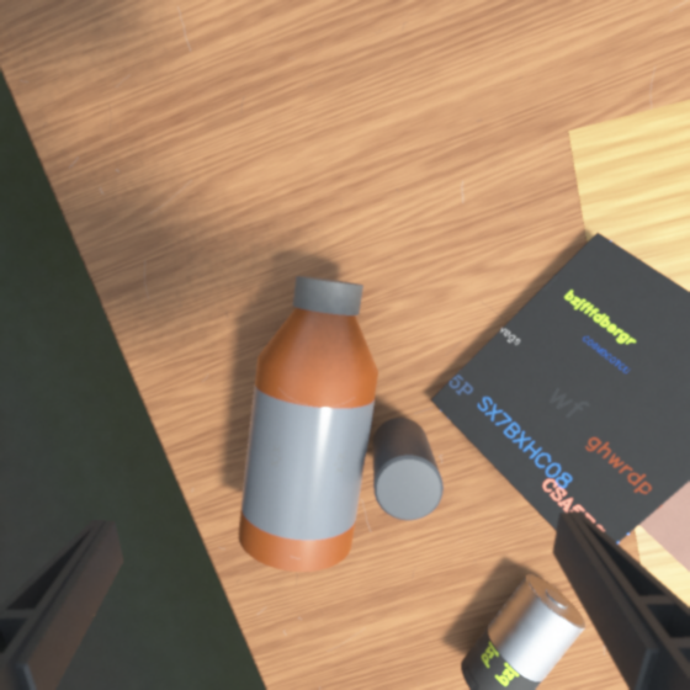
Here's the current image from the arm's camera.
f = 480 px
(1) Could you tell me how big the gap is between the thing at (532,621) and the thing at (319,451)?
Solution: 9.0 cm
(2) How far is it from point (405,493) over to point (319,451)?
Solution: 4.0 cm
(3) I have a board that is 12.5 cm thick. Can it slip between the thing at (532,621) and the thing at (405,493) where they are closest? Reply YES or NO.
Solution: NO
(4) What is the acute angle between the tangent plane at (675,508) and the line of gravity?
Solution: 90 deg
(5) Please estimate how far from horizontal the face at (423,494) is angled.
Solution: 0 deg
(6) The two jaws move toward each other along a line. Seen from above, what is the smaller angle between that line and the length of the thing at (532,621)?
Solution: 58 deg
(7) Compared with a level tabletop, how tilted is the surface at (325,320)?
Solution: 30 deg
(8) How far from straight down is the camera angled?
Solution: 9 deg
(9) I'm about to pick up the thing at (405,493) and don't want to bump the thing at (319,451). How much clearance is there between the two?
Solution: 0.4 cm
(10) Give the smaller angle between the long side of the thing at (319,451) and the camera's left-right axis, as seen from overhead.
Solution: 82 deg
